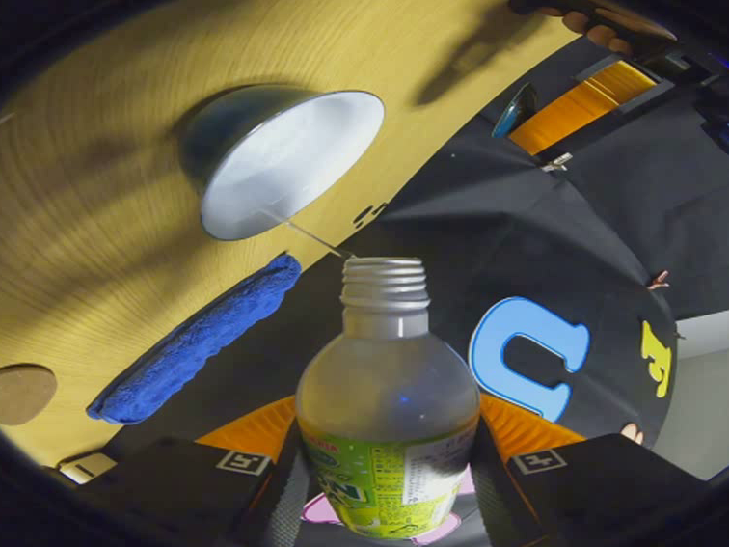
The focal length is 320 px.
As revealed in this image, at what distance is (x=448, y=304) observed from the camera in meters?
0.56

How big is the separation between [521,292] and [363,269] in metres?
0.56

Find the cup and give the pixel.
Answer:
(287, 157)

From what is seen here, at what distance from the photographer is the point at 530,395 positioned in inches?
19.27

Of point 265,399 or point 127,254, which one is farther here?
point 265,399

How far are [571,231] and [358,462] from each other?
0.64 m

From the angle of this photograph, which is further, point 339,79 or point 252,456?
point 339,79

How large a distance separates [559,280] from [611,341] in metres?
0.26

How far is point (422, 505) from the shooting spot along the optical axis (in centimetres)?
8.4

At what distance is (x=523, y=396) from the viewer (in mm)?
486

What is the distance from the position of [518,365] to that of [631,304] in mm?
421

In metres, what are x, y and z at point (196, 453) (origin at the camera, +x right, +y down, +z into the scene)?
(-0.052, 0.060, 0.067)

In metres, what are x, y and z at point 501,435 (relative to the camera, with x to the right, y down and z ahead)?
(0.045, 0.062, 0.083)

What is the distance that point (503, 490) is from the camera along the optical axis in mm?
57

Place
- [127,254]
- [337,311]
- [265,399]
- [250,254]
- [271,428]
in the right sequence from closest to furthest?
1. [271,428]
2. [127,254]
3. [250,254]
4. [265,399]
5. [337,311]

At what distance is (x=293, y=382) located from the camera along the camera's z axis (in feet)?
1.58

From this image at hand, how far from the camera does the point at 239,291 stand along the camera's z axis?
1.046 ft

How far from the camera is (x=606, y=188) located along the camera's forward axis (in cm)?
48.2

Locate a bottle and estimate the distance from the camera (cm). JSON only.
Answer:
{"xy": [388, 423], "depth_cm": 7.4}
